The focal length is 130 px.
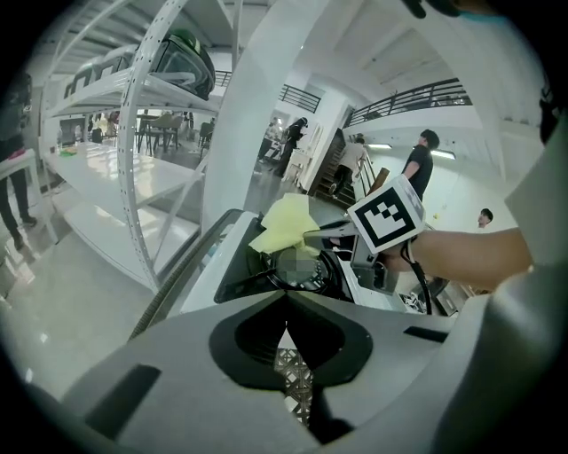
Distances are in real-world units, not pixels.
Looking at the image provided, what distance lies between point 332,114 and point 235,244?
3.38 meters

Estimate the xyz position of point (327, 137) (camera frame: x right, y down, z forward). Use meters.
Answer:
(0.847, -1.718, 2.321)

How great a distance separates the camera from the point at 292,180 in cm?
334.5

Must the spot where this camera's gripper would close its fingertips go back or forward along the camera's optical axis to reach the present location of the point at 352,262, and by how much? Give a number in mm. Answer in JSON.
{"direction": "forward", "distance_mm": 58}

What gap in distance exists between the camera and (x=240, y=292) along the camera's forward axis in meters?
0.15

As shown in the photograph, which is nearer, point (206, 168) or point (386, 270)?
point (386, 270)

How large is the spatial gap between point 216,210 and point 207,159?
310 mm

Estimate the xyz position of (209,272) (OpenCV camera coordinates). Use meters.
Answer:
(-0.102, 0.067, 0.163)

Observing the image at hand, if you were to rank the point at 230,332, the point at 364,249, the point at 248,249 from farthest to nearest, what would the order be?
the point at 248,249, the point at 364,249, the point at 230,332

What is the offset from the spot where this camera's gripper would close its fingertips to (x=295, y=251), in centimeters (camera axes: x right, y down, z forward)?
(1.4, 0.0, 14.6)

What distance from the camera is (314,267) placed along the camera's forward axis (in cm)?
24.1

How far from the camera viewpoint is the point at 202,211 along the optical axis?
76.9 centimetres

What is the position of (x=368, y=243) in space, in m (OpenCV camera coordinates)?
(0.100, 0.023, 0.143)

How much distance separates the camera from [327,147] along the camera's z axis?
236.9 centimetres

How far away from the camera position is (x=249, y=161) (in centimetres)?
76.6

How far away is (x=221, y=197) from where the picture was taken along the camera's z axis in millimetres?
741

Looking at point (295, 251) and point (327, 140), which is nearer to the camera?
point (295, 251)

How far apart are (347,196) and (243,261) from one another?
350.4cm

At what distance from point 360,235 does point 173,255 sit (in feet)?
3.14

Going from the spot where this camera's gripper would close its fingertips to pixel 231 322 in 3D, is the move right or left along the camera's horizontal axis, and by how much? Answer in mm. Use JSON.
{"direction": "left", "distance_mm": 36}

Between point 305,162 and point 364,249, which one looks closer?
point 364,249

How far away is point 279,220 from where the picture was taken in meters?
0.27

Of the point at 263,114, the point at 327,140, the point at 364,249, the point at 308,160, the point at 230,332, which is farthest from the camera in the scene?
the point at 308,160

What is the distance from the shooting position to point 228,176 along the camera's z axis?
685mm

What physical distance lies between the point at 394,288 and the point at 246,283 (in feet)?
0.72

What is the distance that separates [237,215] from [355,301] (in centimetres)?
41.7

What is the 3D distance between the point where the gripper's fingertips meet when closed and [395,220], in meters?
0.12
